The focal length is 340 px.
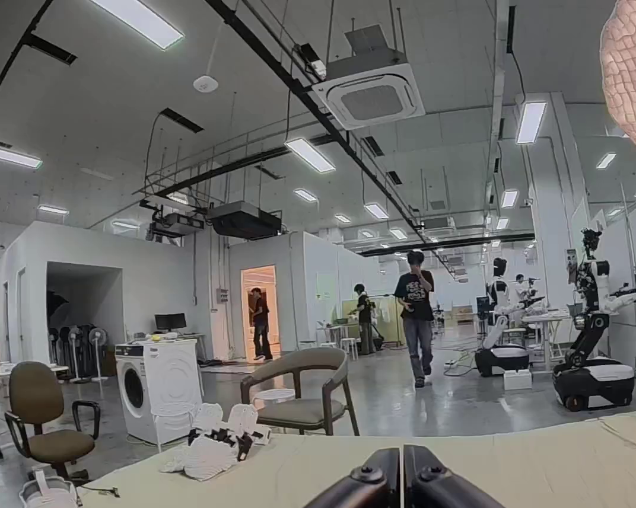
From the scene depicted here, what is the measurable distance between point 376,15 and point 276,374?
16.409 ft

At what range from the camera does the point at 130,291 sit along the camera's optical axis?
713.1cm

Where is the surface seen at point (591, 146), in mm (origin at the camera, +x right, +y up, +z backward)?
(5999, 2806, -5755)

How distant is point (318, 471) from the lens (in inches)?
35.59

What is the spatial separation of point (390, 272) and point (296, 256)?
238.3 centimetres

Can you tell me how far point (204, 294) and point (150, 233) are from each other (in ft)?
6.981

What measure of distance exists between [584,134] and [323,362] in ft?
24.079

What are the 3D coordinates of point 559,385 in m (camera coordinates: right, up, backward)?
(1.923, -1.044, -2.077)

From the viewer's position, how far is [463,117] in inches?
254.39

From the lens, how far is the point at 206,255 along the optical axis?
8354 millimetres

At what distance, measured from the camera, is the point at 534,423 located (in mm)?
1942

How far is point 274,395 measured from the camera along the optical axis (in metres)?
2.214

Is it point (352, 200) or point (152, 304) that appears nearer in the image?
point (152, 304)

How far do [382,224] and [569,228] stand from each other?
4.666 m

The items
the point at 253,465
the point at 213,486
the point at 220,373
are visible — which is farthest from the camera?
the point at 220,373

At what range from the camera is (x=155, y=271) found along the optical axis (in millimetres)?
7819

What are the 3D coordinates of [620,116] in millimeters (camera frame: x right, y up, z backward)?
(1275, 700, -1010)

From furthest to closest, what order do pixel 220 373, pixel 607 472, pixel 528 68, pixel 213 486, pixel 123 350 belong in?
pixel 220 373
pixel 528 68
pixel 123 350
pixel 213 486
pixel 607 472

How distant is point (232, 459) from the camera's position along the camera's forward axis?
1008mm

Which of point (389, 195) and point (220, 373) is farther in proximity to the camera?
point (389, 195)

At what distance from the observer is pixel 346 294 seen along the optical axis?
8.212 metres

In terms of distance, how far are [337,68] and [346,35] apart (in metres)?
2.054

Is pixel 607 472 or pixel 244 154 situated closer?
pixel 607 472
